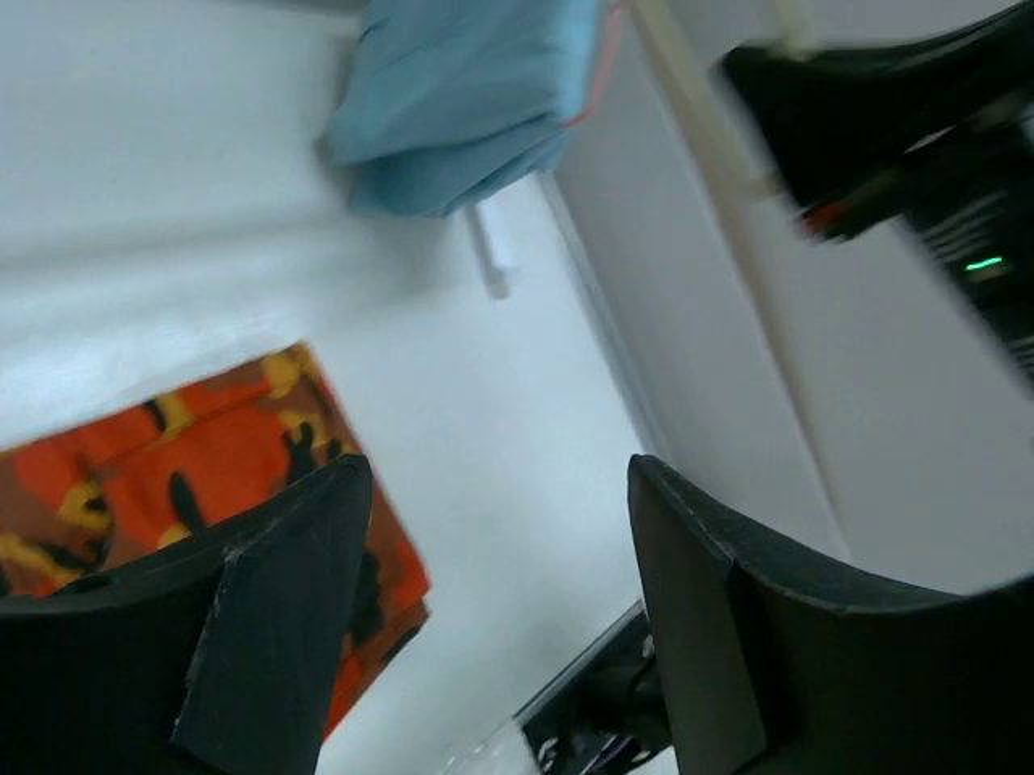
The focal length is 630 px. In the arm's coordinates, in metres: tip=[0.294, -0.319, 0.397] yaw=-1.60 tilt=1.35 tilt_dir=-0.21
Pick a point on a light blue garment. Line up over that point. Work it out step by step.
Light blue garment: at (461, 89)
Where the gripper would land: (165, 590)
Gap right in the image: about 0.096 m
Gap up in the image: about 0.353 m
Image right, in the arm's axes = (cos(yaw), sin(yaw)) = (cos(-1.60), sin(-1.60)) = (-0.029, -1.000)
Image up, in the arm's axes = (-sin(yaw), cos(yaw)) = (1.000, -0.029)
Move = gap right * image right + gap up * image up = 0.096 * (-0.029, -1.000) + 0.353 * (1.000, -0.029) = (0.350, -0.106) m
Goal = tip + move = (0.294, -0.319) + (0.350, -0.106) = (0.644, -0.425) m
Length of the move = sqrt(0.350^2 + (-0.106)^2) = 0.366 m
Lined up before the move (within 0.02 m)? 0.366 >= 0.02, so no
